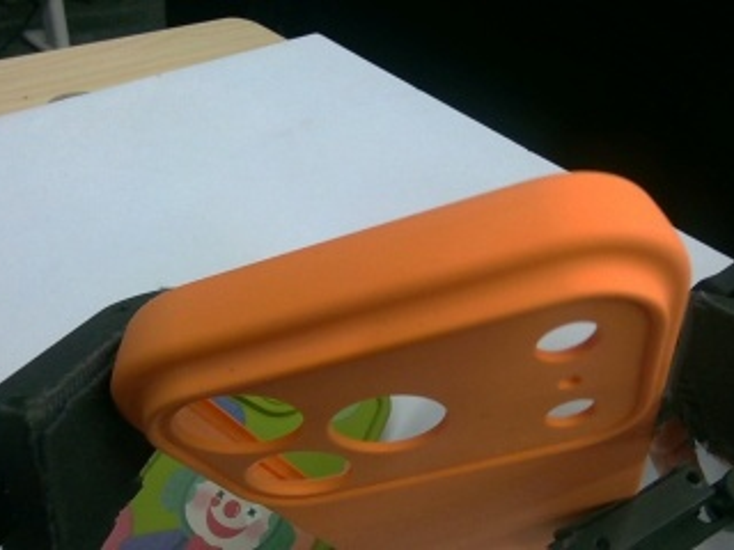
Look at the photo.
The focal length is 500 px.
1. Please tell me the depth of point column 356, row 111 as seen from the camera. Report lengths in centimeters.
Its depth is about 41.7 cm.
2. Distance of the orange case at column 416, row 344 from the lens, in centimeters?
I'd estimate 6.1 cm.
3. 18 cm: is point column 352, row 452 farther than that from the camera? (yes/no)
no
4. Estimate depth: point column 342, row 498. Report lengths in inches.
Roughly 3.8 in.
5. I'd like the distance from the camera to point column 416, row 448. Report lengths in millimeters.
It's about 85 mm away.
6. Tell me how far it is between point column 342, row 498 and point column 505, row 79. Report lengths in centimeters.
Looks like 76.2 cm.
